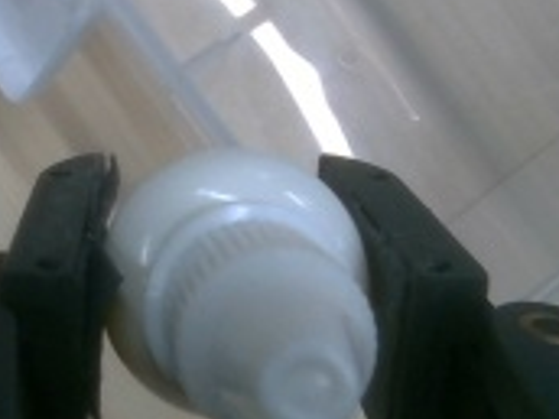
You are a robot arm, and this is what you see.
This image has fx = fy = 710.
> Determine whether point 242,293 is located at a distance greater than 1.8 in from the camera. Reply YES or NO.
YES
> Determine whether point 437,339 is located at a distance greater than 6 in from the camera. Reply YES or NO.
NO
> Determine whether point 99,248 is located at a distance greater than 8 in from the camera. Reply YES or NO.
NO
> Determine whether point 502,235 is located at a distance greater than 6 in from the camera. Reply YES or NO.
YES
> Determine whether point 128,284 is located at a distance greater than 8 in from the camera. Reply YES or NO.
NO
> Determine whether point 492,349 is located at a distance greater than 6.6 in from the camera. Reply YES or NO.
NO
